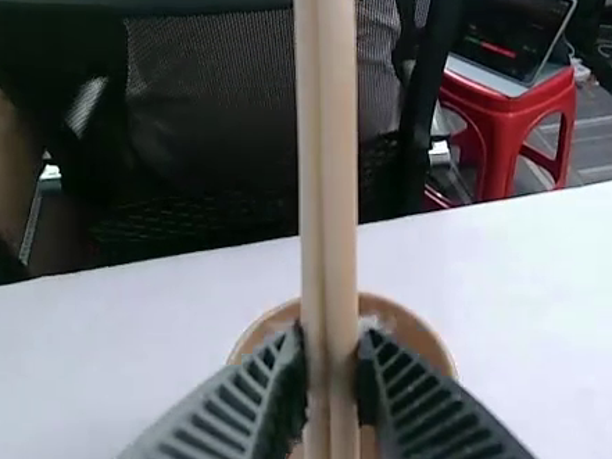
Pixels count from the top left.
Tell me if the spot at 489,45 is beyond 60 cm from the camera. Answer yes or no. yes
In this image, which is closer: the spot at 164,364 or the spot at 133,6? spot at 164,364
what depth is the spot at 601,161 at
Report lengths in cm. Leave out the unit. 168.9
i need the depth for the spot at 543,107
Report lengths in cm. Leave out the unit. 130.9
Of the spot at 351,357 and the spot at 104,308, which lies nearer to the camera? spot at 351,357
